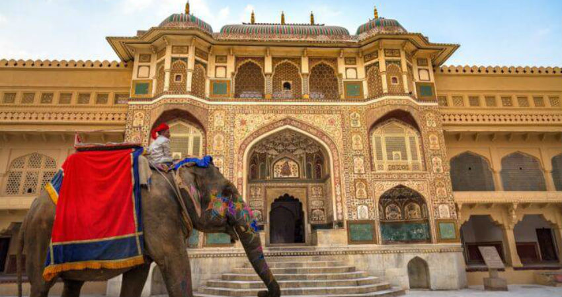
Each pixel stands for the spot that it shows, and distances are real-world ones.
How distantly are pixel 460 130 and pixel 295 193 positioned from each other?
267 inches

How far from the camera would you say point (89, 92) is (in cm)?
1435

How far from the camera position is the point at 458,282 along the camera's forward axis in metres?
11.6

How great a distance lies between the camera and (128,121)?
12.7 metres

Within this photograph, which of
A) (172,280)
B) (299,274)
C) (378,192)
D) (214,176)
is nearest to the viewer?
(172,280)

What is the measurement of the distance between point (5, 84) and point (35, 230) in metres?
13.9

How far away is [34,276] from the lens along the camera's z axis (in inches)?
133

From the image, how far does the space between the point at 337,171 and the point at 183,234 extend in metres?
9.67

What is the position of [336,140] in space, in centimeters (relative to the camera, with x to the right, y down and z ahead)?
(197, -27, 1323)

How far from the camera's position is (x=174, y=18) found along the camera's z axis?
14.0 metres

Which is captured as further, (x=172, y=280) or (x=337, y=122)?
(x=337, y=122)

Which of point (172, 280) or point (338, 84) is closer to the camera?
point (172, 280)

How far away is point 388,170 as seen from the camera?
12953mm

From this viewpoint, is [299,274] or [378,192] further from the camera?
[378,192]

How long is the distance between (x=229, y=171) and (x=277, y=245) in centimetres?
333

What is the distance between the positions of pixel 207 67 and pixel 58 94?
5.91 meters

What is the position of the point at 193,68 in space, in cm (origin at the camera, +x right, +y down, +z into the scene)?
(-310, -282, 1314)

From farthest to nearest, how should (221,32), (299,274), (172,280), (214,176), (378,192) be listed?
(221,32), (378,192), (299,274), (214,176), (172,280)

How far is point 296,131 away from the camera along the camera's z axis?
1331 cm

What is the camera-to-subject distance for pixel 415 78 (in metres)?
14.2

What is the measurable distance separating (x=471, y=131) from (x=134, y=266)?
1397 cm

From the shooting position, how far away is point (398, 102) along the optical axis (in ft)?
43.3

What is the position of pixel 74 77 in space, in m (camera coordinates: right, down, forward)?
(-8.07, -2.78, 14.48)
